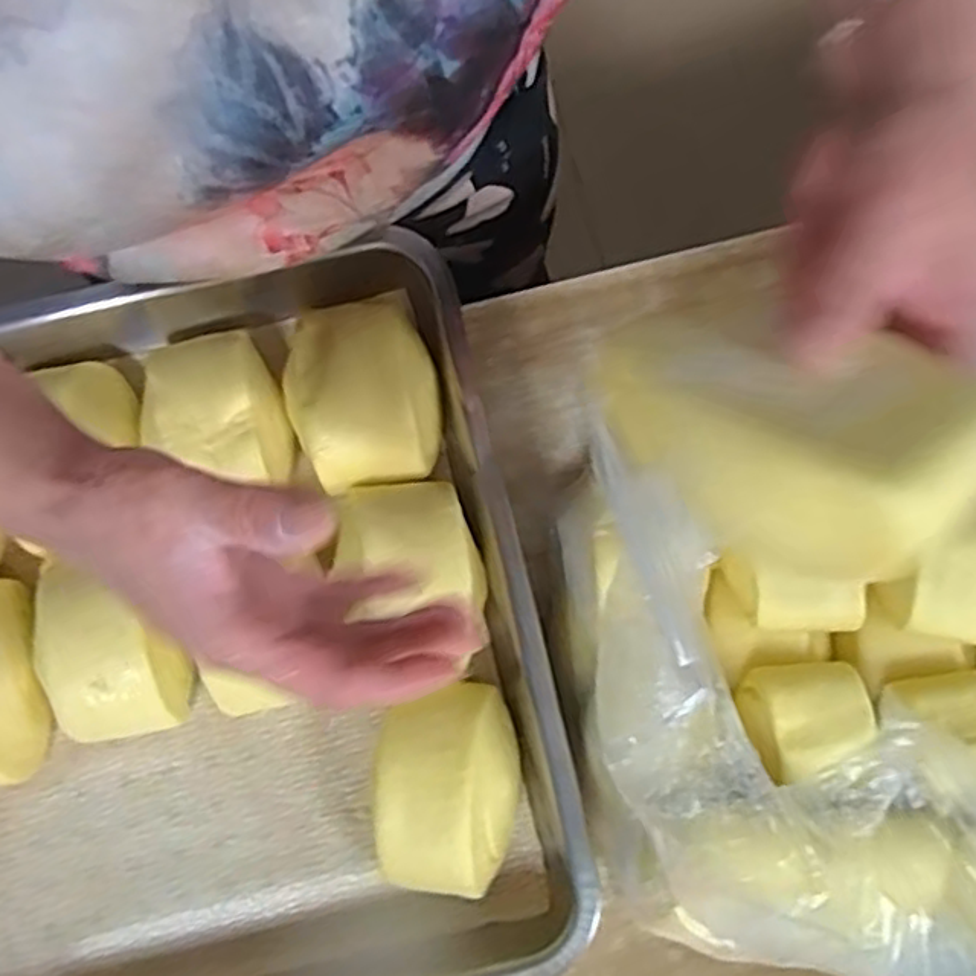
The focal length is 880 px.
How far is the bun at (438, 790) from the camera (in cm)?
44.6
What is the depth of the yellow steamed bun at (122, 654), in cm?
46.9
